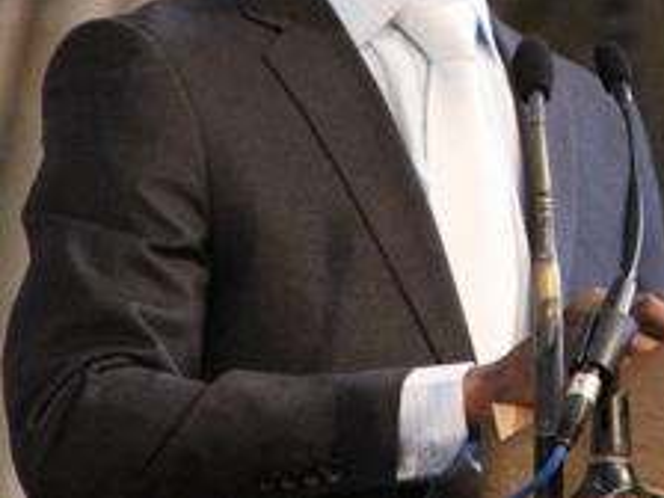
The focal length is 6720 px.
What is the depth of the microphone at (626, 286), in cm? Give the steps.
Opposite edges: (613, 43), (575, 439)
Real size across the view ≈ 32.1 cm
Size in the image = √((613 − 575)² + (439 − 43)²) = 398 px
Distance = focal length × real size / size in the image = 6720 × 32.1 / 398 = 542.0 cm
